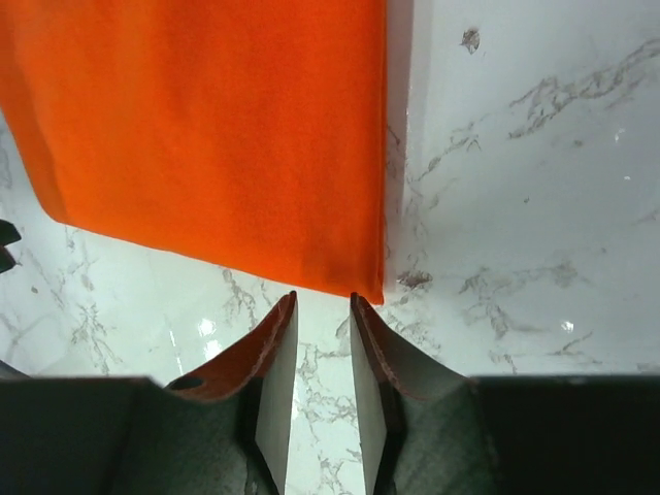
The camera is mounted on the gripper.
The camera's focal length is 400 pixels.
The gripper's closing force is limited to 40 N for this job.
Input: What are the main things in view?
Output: A cloth, a marble-patterned surface and gripper fingers
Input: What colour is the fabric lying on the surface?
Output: The fabric is bright orange.
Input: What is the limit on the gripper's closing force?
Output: 40 N
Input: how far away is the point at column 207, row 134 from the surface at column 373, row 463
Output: 5.0 inches
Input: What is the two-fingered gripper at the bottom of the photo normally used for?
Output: It is normally used for grasping and holding objects.
